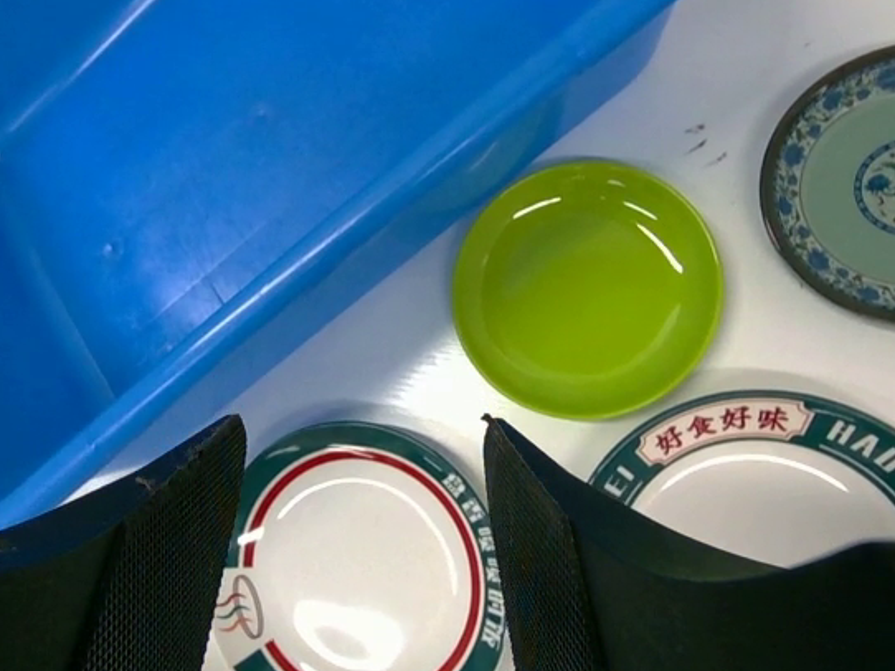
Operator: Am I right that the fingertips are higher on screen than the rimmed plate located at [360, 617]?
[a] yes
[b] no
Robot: a
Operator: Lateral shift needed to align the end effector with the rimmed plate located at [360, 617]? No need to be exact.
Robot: 1cm to the left
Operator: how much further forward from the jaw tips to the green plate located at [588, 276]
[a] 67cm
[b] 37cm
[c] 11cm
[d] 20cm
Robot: d
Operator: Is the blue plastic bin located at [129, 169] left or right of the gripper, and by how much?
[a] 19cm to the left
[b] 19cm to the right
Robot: a
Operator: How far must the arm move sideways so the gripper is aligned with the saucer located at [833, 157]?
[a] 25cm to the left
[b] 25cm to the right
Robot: b
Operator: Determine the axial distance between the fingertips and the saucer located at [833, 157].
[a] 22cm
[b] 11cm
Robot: a
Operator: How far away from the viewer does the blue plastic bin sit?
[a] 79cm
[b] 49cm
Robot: b
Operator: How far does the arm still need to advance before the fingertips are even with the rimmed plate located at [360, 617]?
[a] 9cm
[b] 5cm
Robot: b
